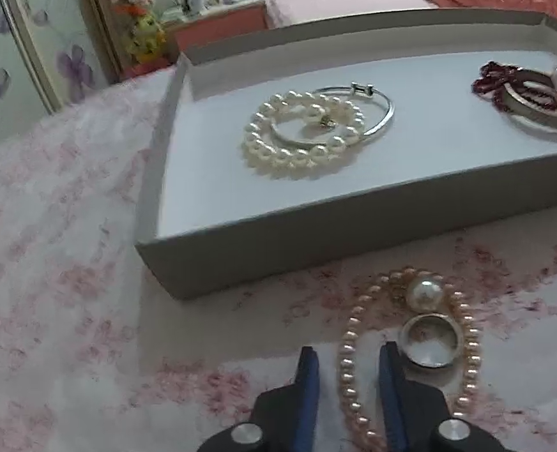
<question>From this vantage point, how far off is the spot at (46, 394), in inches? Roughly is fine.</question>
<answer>5</answer>
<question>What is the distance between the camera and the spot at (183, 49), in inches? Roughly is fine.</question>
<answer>70</answer>
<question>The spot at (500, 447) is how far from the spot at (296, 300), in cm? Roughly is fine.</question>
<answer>9</answer>
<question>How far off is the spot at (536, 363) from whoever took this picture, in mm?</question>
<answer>105</answer>
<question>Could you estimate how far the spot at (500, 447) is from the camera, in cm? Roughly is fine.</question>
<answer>6</answer>
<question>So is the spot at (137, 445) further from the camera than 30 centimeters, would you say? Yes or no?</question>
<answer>no</answer>
